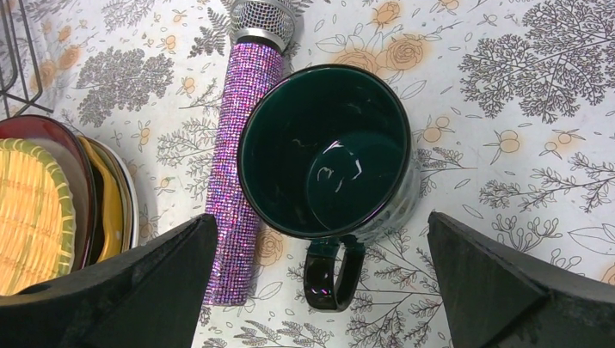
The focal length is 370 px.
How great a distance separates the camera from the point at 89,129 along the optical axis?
1.237ft

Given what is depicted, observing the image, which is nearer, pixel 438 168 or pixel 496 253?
pixel 496 253

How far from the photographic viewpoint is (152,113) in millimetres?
349

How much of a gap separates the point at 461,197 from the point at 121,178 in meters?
0.254

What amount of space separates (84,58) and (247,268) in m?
0.318

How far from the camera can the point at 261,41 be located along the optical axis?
0.274 meters

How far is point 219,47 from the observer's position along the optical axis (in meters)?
0.339

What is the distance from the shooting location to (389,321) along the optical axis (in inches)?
8.86

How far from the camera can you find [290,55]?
0.307m

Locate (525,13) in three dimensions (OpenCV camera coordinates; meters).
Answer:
(0.147, -0.108, 0.242)

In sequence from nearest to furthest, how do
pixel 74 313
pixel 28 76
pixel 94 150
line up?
pixel 74 313
pixel 94 150
pixel 28 76

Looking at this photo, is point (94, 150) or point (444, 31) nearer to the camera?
point (444, 31)

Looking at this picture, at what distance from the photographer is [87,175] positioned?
27.0 centimetres

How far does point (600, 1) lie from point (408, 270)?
209mm

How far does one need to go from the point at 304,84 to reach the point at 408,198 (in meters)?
0.084

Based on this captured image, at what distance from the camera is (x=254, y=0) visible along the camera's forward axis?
271 mm

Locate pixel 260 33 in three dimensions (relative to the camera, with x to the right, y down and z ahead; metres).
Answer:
(-0.034, -0.102, 0.272)

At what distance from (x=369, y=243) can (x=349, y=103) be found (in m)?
0.090

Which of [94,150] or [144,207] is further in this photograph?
[144,207]

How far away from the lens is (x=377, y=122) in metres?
0.224

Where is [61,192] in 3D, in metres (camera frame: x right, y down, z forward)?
(-0.166, 0.012, 0.256)

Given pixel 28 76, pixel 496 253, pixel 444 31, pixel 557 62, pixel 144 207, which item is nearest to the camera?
pixel 496 253

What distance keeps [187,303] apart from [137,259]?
31 mm
